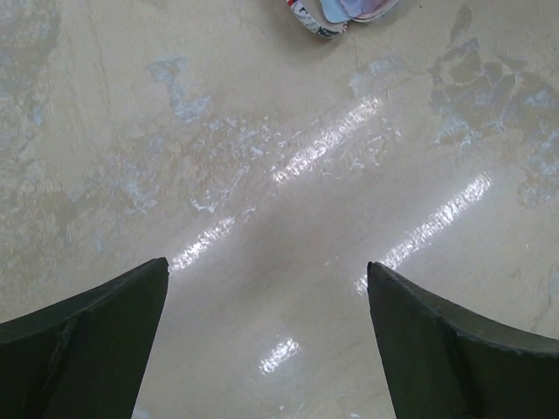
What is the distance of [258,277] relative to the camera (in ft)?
0.894

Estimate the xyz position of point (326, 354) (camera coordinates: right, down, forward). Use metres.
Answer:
(0.033, 0.114, 0.272)

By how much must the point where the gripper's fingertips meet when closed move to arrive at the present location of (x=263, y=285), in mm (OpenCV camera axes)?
(-9, 34, 124)

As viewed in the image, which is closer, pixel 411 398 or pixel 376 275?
pixel 411 398

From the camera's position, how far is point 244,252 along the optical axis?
27.3 cm

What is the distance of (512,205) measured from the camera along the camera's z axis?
10.78 inches

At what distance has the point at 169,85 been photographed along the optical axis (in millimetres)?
275

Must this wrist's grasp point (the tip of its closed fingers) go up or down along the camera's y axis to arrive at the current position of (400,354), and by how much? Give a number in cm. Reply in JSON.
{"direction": "down", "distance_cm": 2.0}

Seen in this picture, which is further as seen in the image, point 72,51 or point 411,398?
point 72,51

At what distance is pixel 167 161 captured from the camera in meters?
0.274

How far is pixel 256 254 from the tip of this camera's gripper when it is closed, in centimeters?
12.6

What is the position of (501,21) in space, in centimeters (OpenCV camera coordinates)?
(17.8, -15.7, 27.6)

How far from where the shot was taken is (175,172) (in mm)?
274

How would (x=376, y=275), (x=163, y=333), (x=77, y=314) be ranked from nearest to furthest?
(x=77, y=314) < (x=376, y=275) < (x=163, y=333)

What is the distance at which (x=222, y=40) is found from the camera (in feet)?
0.904

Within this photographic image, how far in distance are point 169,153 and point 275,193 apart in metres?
0.092

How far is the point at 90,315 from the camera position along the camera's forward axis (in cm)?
8.7

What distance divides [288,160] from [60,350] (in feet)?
0.716

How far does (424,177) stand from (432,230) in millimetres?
43

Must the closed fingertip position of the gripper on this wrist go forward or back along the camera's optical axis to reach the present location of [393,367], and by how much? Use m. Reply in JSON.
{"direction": "back", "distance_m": 0.036}

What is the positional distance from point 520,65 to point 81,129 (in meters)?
0.362

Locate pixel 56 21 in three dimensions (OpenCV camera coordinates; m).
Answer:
(-0.187, -0.156, 0.275)

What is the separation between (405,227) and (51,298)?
29.2cm

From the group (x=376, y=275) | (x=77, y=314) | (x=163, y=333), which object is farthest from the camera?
(x=163, y=333)

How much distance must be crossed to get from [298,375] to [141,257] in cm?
15.7

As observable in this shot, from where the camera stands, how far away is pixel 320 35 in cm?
27.0

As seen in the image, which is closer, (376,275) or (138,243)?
(376,275)
